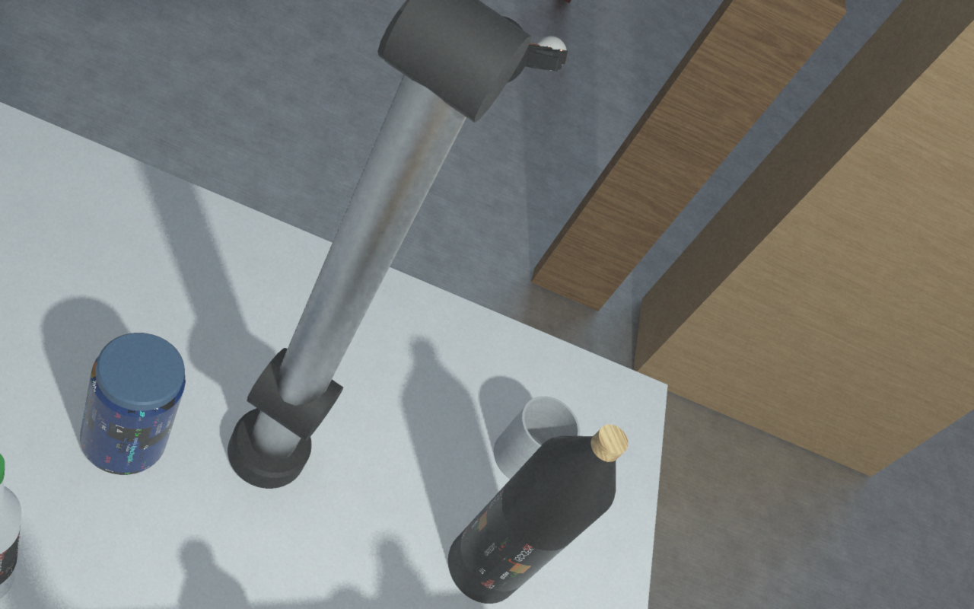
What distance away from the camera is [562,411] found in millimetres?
1221

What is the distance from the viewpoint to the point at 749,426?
2518 millimetres

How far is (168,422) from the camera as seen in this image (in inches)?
39.23

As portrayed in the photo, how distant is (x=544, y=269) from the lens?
8.073ft

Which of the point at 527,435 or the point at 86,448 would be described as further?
the point at 527,435

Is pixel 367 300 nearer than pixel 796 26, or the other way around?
pixel 367 300

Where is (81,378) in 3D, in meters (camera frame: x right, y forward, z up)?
(-0.435, 1.091, -0.080)

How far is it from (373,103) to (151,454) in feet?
5.779

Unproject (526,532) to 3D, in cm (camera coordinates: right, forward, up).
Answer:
(3.8, 99.4, -22.3)

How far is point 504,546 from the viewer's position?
102.9cm

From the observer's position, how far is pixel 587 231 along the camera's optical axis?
7.684 feet

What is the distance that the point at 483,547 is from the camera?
1.057m

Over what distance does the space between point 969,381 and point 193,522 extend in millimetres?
1825

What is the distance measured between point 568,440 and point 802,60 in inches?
48.35

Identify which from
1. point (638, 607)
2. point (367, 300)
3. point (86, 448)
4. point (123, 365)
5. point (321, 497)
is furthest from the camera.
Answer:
point (638, 607)

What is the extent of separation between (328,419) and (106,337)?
0.859ft

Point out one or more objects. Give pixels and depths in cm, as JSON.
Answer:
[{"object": "jar", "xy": [132, 403], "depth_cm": 93.7}]

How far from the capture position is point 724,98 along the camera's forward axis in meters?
2.005
